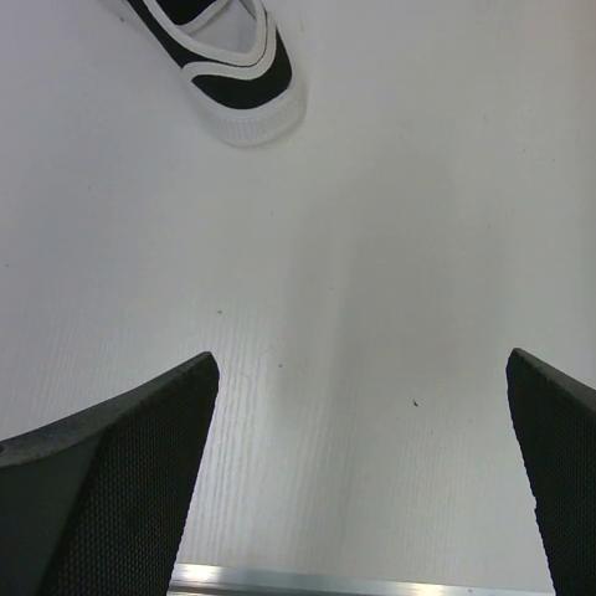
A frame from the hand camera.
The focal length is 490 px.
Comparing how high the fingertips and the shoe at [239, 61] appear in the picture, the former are lower.
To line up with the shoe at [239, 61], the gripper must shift left.
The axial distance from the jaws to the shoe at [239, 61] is 23 centimeters.
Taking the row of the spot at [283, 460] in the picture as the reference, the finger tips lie above it.
